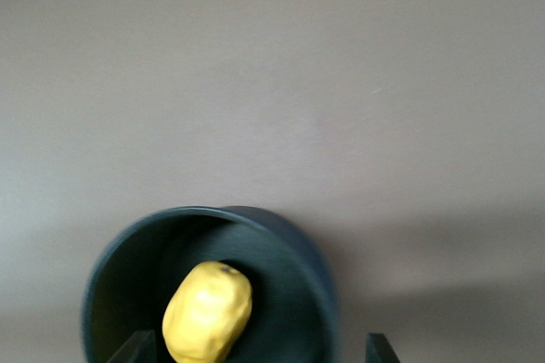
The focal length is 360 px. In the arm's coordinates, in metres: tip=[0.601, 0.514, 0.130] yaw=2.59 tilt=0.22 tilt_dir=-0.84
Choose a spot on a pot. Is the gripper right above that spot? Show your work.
Pot: pixel (290, 305)
Going straight down, the gripper lands at: (305, 276)
Offset right in the image ~ -0.013 m
Offset up in the image ~ -0.025 m
Image right, in the arm's axes = (cos(yaw), sin(yaw)) = (cos(2.59), sin(2.59)) = (-0.852, 0.524)
Image up, in the arm's axes = (-sin(yaw), cos(yaw)) = (-0.524, -0.852)
Move = offset right * image right + offset up * image up = -0.013 * (-0.852, 0.524) + (-0.025) * (-0.524, -0.852) = (0.024, 0.014) m
New position = tip + move = (0.601, 0.514) + (0.024, 0.014) = (0.625, 0.528) m
Length of the move = sqrt(0.024**2 + 0.014**2) = 0.028 m
Lined up (within 0.02 m)? 0.028 >= 0.02, so no
